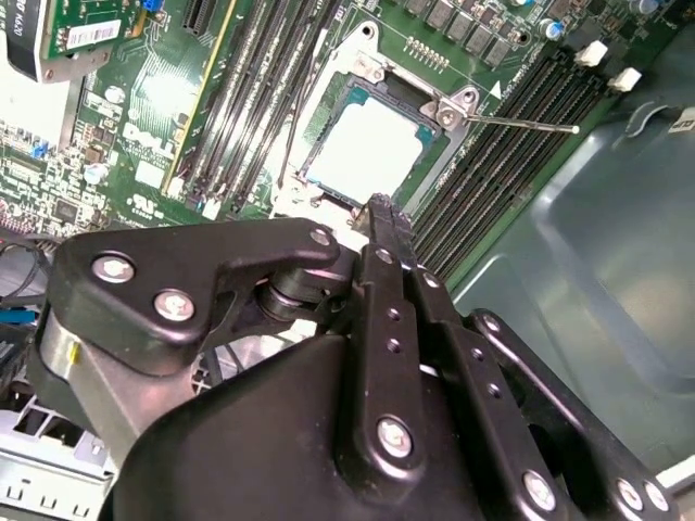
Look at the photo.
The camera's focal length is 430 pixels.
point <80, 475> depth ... 24 centimetres
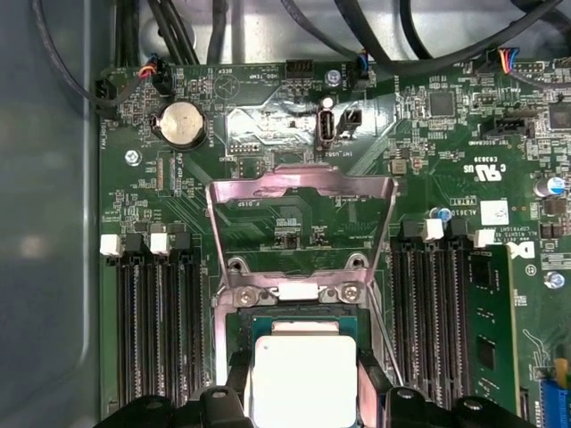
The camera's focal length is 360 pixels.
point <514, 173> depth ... 17 centimetres
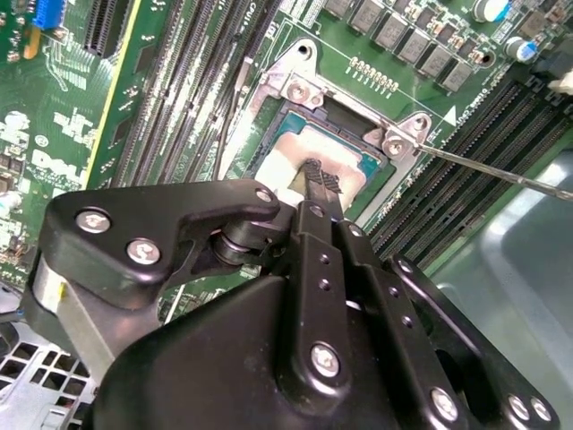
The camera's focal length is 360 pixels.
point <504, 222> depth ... 17 centimetres
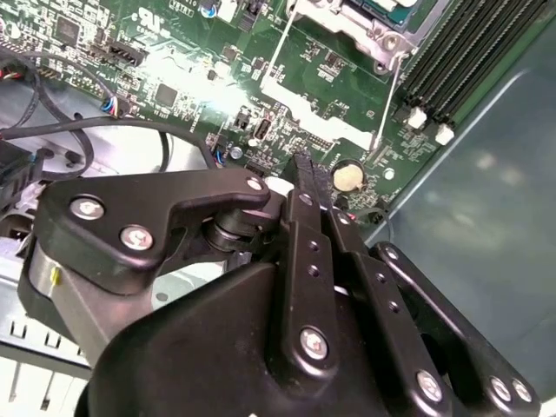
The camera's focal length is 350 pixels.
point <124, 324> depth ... 6 centimetres
